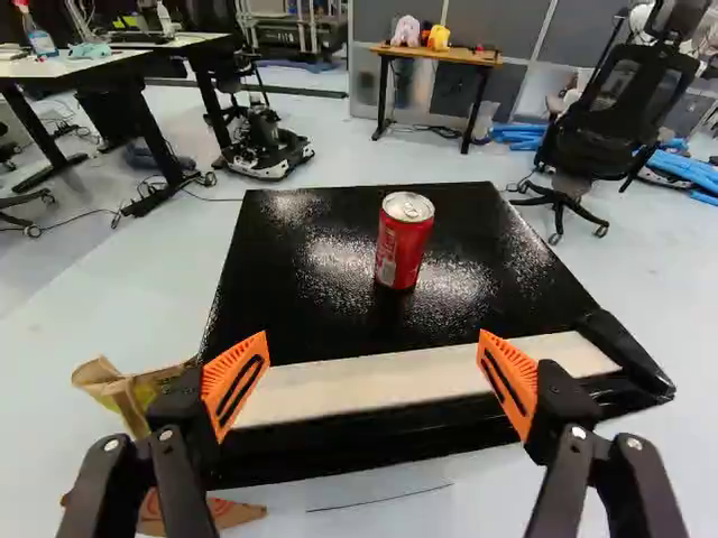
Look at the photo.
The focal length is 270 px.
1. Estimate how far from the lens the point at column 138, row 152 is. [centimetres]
around 208.9 centimetres
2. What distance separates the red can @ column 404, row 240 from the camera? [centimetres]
around 27.8 centimetres
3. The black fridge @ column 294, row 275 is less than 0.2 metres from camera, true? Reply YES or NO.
NO
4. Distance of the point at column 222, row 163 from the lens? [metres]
around 2.131 metres
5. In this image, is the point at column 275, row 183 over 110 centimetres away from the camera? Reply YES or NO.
YES
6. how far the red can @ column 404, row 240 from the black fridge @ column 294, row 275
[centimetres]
around 15.1 centimetres
